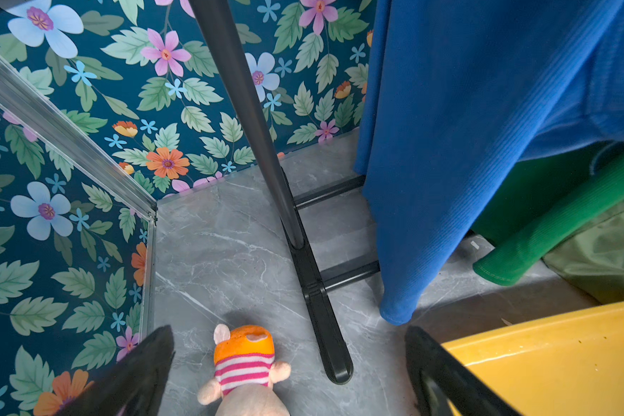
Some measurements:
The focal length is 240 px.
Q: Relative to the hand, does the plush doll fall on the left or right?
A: Left
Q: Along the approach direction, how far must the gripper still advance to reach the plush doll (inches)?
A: 4.6 in
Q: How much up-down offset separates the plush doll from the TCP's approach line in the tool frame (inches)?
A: Down: 8.9 in
